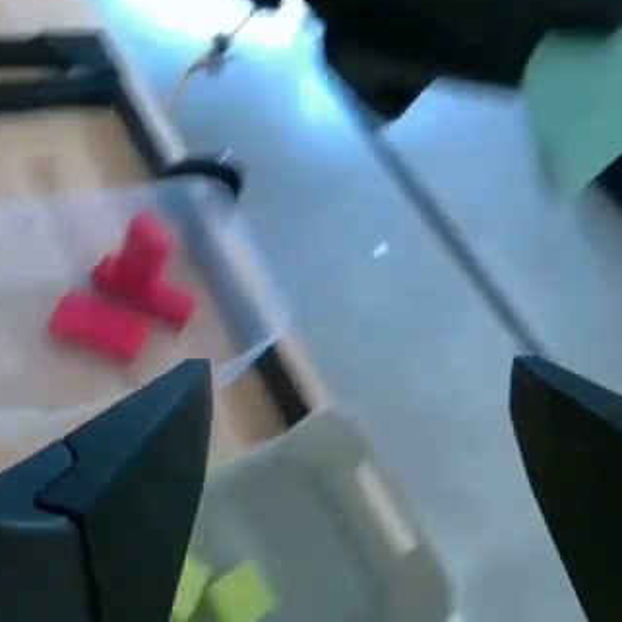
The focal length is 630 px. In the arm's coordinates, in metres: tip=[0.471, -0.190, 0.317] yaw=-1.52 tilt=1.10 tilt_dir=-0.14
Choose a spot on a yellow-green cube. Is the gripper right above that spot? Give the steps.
Yellow-green cube: pixel (239, 593)
Where the gripper would land: below the picture
Offset right in the picture ≈ 0.059 m
Offset up in the picture ≈ 0.035 m
Picture right, in the arm's axes = (cos(yaw), sin(yaw)) = (cos(-1.52), sin(-1.52)) = (0.051, -0.999)
Picture up, in the arm's axes = (-sin(yaw), cos(yaw)) = (0.999, 0.051)
Move = offset right * picture right + offset up * picture up = 0.059 * (0.051, -0.999) + 0.035 * (0.999, 0.051) = (0.038, -0.057) m
Goal = tip + move = (0.471, -0.190) + (0.038, -0.057) = (0.509, -0.247) m
Length of the move = sqrt(0.038^2 + (-0.057)^2) = 0.069 m
Lined up (within 0.02 m)? 0.069 >= 0.02, so no
